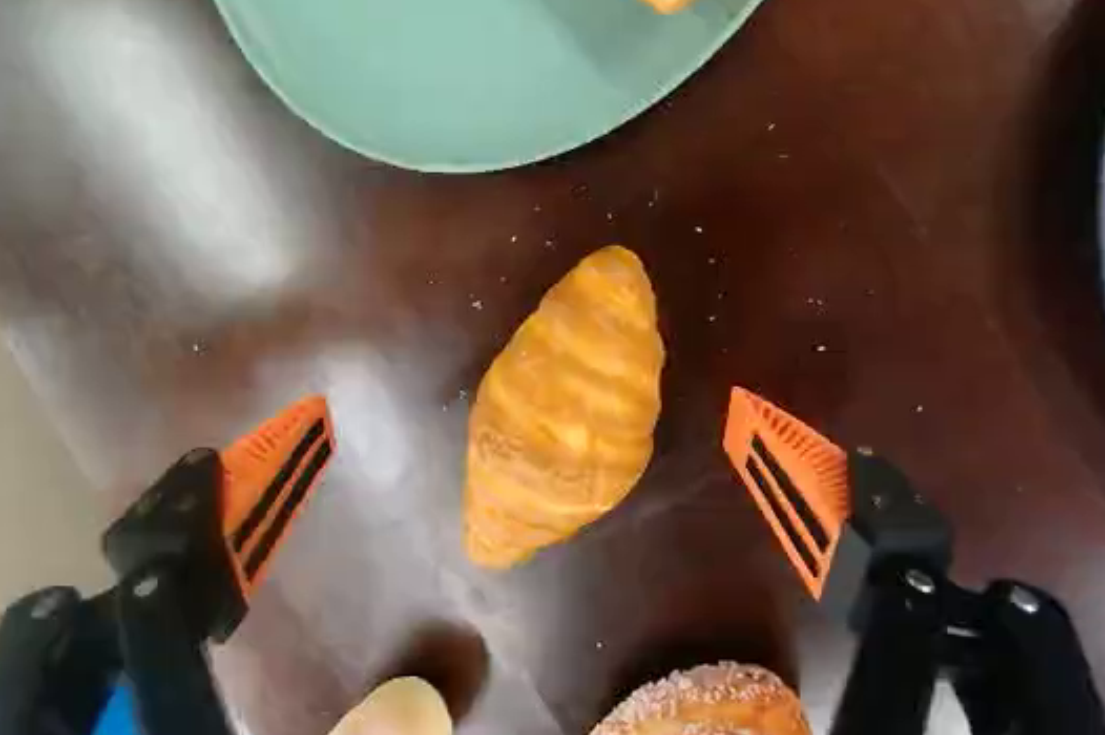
Hey, how wide's the croissant near column 564, row 414?
It's about 2.6 in across.
What's the distance to the green plate near column 423, row 1 from the camera position?
About 7.8 in from the camera.
Where along the depth axis is the croissant near column 564, row 414, counting from the camera?
The croissant near column 564, row 414 sits about 6.7 in away.
Report the depth value at the sugar-coated bread roll near column 723, row 723.
That's 7.0 in.
How long do you think the croissant near column 564, row 414 is?
Looks like 4.2 in.
